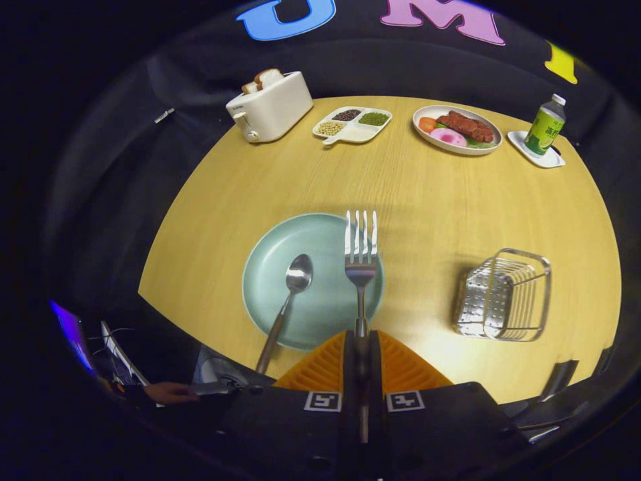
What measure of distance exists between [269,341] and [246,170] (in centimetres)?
41.8

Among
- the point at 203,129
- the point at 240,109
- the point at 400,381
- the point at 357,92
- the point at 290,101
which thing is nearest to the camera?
the point at 400,381

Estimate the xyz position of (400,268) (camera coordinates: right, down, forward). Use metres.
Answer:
(0.103, 0.043, 0.270)

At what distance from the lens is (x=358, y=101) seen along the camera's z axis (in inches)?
20.22

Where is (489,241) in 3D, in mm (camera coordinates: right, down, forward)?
(235, -1, 243)

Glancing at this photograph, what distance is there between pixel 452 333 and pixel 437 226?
0.172 meters

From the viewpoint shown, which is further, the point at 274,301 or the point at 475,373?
the point at 274,301

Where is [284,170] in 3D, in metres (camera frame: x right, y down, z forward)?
(-0.078, -0.163, 0.429)

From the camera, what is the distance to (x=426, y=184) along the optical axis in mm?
314

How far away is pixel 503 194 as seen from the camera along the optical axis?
262mm

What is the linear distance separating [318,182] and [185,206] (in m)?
0.381

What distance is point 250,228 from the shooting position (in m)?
0.383

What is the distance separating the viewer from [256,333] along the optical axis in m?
0.295

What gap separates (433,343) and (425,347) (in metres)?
0.011

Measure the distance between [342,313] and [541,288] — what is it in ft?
0.962

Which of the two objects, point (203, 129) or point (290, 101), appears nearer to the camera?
point (290, 101)

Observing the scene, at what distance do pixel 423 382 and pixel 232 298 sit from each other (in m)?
0.328

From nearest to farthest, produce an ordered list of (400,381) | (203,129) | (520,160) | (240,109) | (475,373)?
(400,381), (475,373), (520,160), (240,109), (203,129)

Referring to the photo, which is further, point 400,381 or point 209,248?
point 209,248

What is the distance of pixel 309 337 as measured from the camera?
0.257 m

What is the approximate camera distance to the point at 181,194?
1.782ft

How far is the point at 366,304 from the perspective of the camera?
0.830 ft

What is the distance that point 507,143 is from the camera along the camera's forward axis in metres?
0.303
